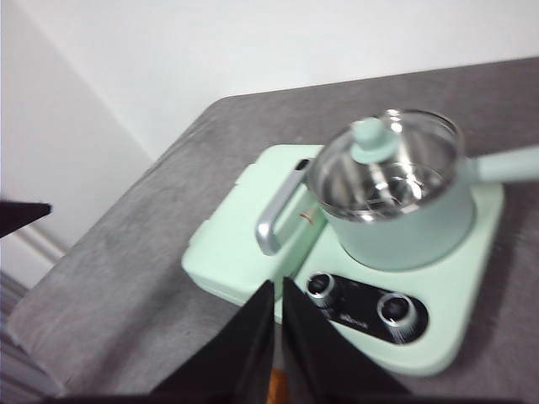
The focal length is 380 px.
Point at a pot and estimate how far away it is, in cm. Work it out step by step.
Position in the image: (392, 178)
Opposite edges: (388, 269), (409, 109)
Apparent span = √((409 − 388)² + (269 − 109)²) = 161 px
True span ≈ 17.7 cm
Distance from the camera = focal length × true span ÷ apparent span = 380 × 17.7 ÷ 161 = 41.8 cm
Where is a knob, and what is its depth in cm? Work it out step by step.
Position in the image: (396, 309)
Opposite edges: (385, 324), (414, 305)
Apparent span = √((414 − 385)² + (324 − 305)²) = 35 px
True span ≈ 3.1 cm
Distance from the camera = focal length × true span ÷ apparent span = 380 × 3.1 ÷ 35 = 33.7 cm
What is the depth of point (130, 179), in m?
1.705
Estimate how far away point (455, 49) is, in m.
0.702
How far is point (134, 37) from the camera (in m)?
1.180
